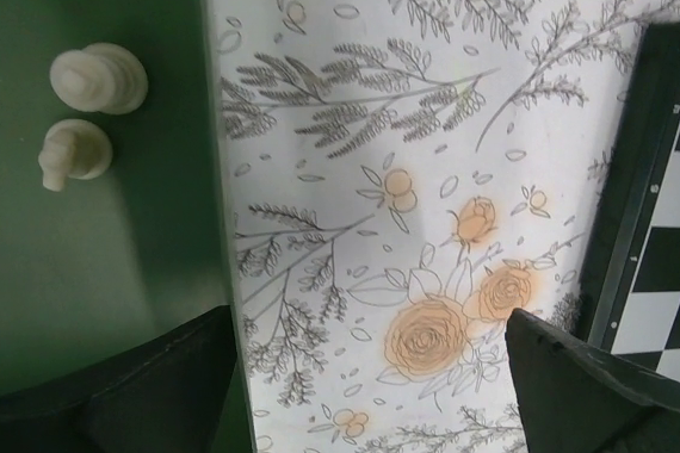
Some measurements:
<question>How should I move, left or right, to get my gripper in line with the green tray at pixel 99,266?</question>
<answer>Left</answer>
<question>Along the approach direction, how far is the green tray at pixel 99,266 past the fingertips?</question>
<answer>About 0.016 m</answer>
